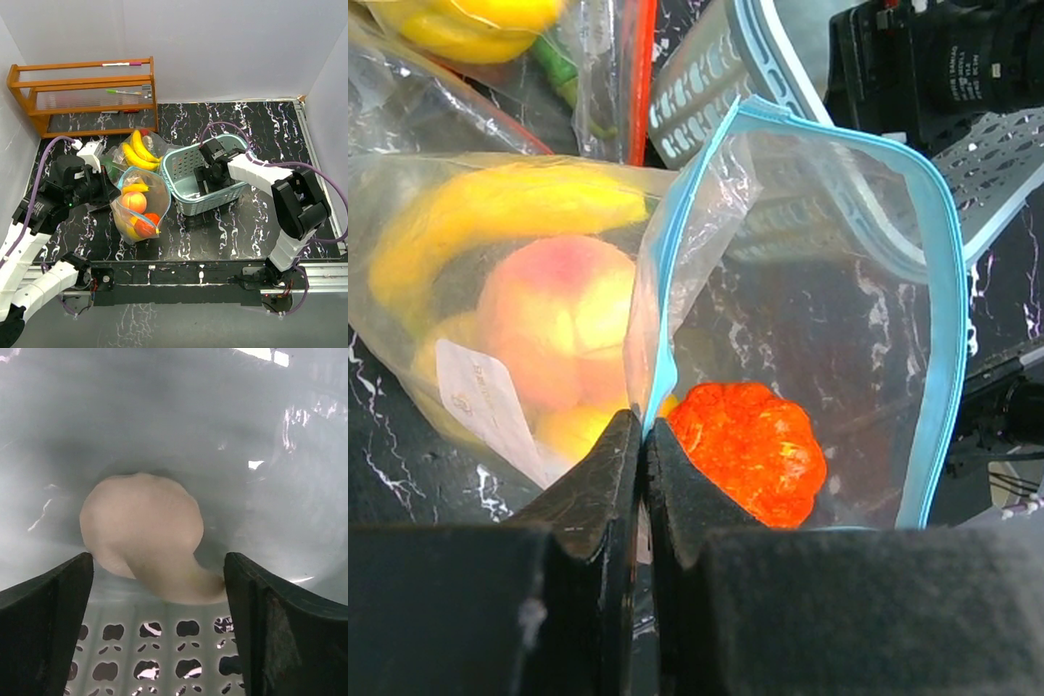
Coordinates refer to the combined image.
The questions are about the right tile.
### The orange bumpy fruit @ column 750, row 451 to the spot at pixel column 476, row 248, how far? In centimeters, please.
Approx. 14 cm.

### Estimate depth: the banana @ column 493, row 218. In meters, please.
Approx. 0.23 m.

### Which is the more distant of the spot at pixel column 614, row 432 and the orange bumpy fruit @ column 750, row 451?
The orange bumpy fruit @ column 750, row 451.

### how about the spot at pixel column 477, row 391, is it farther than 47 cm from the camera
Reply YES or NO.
NO.

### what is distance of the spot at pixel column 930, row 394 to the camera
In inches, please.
Approx. 9 in.

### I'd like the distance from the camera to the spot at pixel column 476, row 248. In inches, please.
Approx. 9 in.

